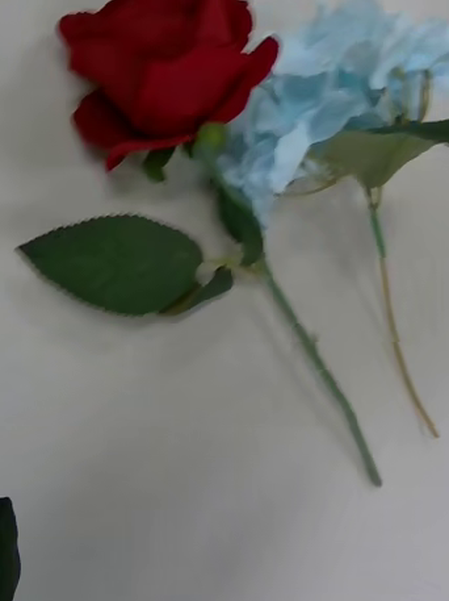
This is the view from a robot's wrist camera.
The camera's distance to the point at (59, 0) comes out to 9.1 in.
Between the point at (106, 257) and the point at (155, 200), the lens is nearest to the point at (106, 257).
Of the point at (296, 555) and the point at (443, 184), the shallower in depth is the point at (296, 555).
In camera coordinates, the point at (384, 44) has a depth of 9.3 in.
From the point at (212, 228) to the point at (384, 44) it is 4.9 in.
